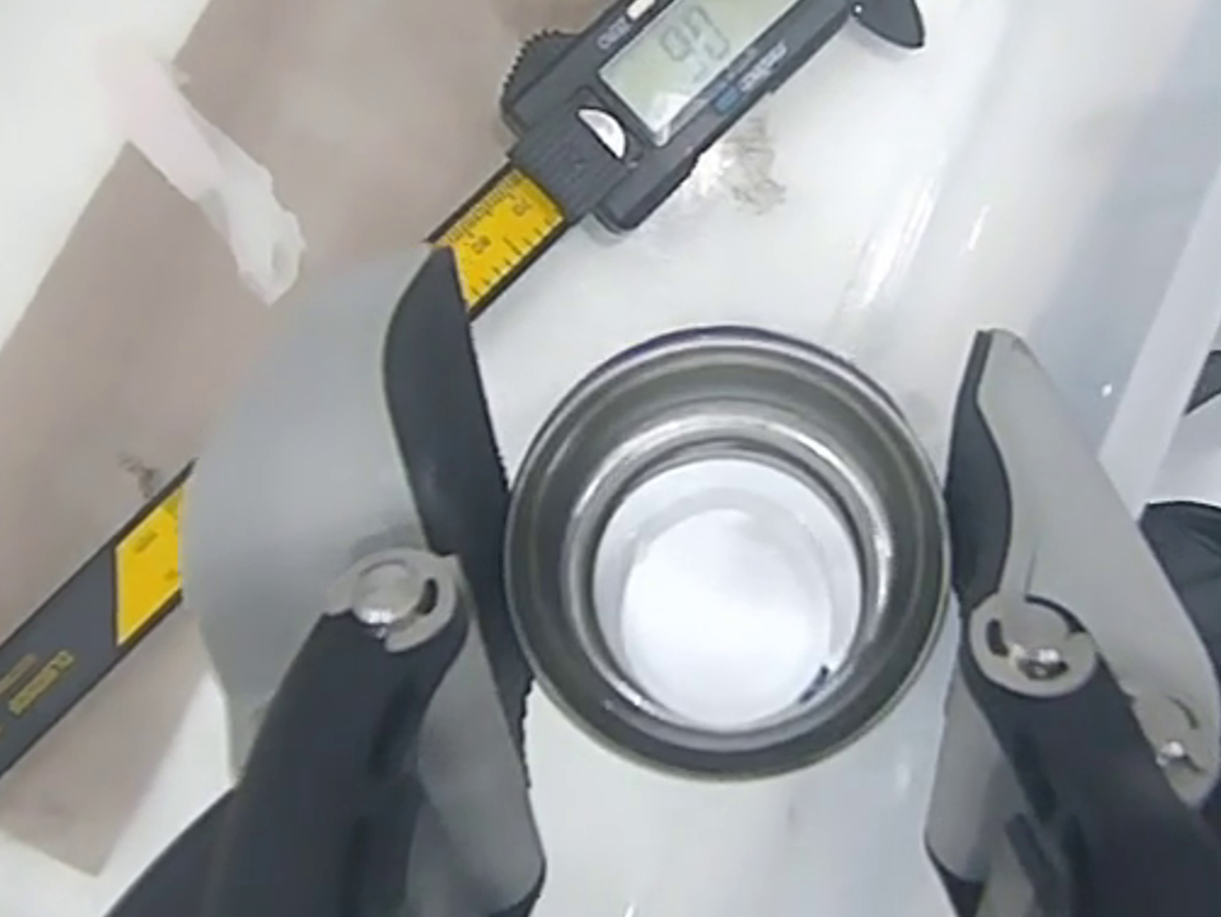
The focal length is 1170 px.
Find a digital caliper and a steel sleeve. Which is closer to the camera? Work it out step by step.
Digital caliper: at (694, 27), depth ≈ 20.5 cm
Steel sleeve: at (584, 599), depth ≈ 11.3 cm
Depths: 11.3 < 20.5
Closer to the camera: steel sleeve
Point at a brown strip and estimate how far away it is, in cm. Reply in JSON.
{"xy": [159, 285], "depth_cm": 20.7}
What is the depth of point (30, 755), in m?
0.204
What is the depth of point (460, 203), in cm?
20.7
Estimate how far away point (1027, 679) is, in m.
0.091
